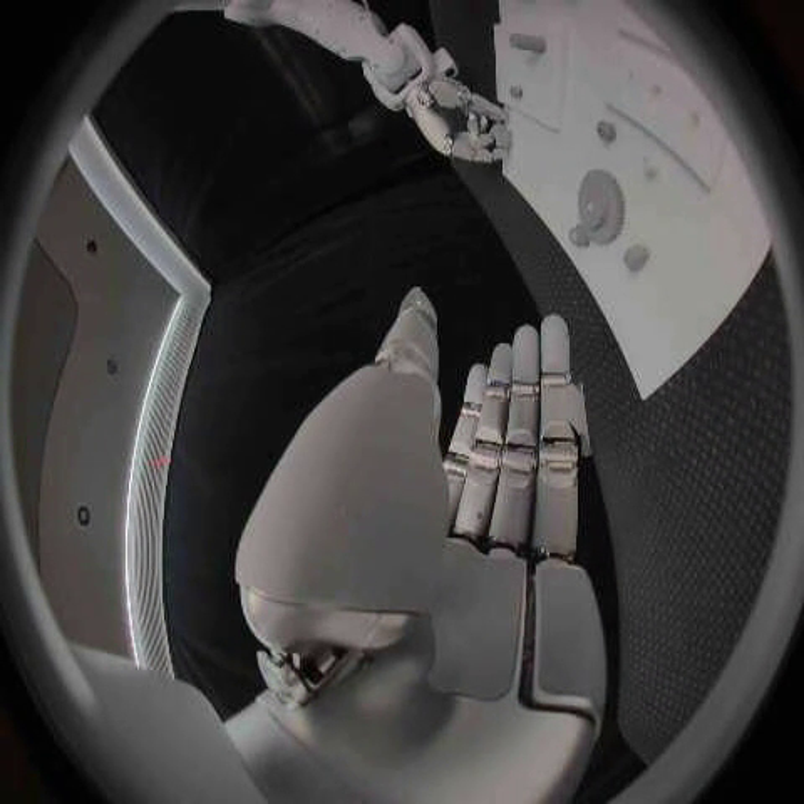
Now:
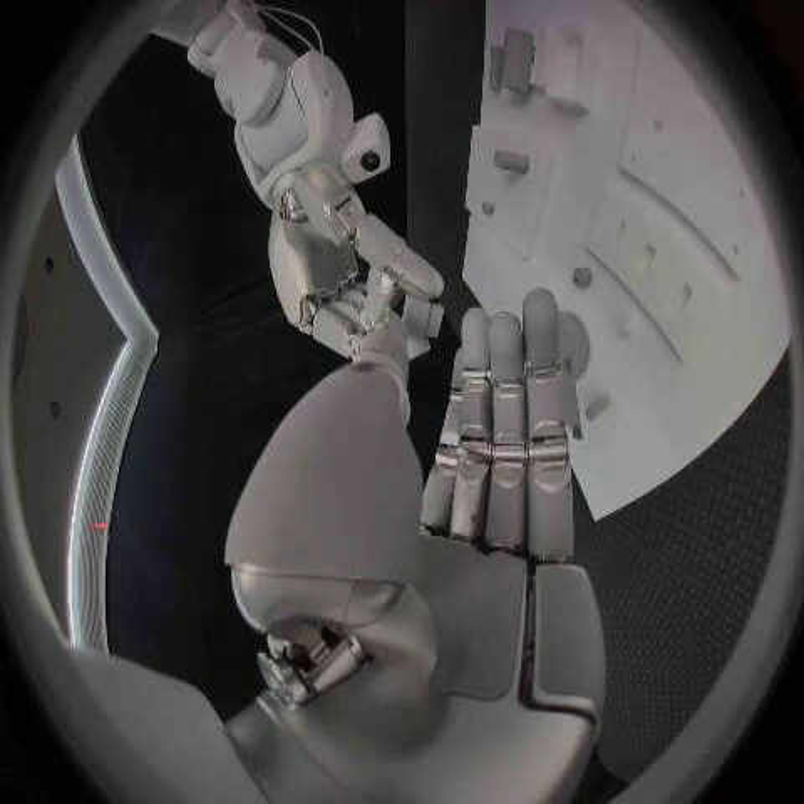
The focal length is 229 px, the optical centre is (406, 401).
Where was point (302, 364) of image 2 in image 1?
[356, 286]
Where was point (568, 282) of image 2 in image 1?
[596, 141]
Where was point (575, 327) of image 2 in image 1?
[606, 182]
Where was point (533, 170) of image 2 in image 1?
[550, 45]
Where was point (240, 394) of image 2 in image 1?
[296, 320]
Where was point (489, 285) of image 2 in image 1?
[526, 169]
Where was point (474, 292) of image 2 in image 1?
[514, 182]
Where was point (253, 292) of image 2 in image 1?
[303, 229]
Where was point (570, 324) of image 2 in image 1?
[601, 180]
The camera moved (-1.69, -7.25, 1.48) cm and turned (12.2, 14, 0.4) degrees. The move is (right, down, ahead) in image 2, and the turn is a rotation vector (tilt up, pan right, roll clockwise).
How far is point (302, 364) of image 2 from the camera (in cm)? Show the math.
In image 1: (356, 286)
Lens distortion: too large to triangulate
Depth ≈ 84.3 cm
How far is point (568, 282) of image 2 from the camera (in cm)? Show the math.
In image 1: (596, 141)
Lens distortion: too large to triangulate
Depth ≈ 17.6 cm
